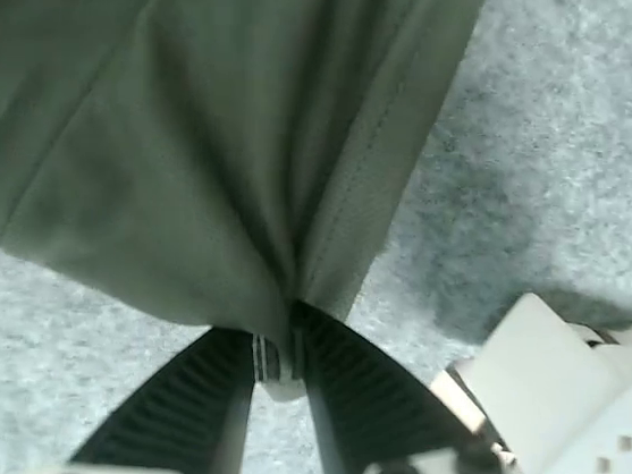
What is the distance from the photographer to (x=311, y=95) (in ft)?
0.485

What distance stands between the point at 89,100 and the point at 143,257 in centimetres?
4.7

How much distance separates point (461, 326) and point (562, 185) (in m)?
0.065

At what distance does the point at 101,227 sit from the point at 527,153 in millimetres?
141

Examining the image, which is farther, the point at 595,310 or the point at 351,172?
the point at 595,310

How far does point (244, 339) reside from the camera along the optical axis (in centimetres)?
11.7

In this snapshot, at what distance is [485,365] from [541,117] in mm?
93

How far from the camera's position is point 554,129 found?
175 mm

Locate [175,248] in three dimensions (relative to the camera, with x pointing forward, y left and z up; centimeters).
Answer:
(15.1, 4.1, -0.3)

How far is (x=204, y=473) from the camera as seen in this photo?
0.081m

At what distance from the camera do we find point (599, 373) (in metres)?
0.156

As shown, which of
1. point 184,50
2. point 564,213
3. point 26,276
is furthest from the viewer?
point 564,213

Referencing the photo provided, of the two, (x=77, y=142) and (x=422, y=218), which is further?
(x=422, y=218)

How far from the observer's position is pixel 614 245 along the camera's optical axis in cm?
19.4

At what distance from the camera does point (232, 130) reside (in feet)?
0.483

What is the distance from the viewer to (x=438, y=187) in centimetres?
17.8

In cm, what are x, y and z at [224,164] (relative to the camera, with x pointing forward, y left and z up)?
(15.0, 2.7, 2.1)

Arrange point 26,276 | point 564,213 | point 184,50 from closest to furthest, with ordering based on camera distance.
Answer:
1. point 184,50
2. point 26,276
3. point 564,213

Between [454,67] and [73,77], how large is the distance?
108 mm

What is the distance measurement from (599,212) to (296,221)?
11.5 centimetres

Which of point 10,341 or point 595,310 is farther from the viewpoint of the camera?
point 595,310

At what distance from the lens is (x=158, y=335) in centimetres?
18.5

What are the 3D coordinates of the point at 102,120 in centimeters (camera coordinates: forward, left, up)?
(14.2, 5.9, 3.2)
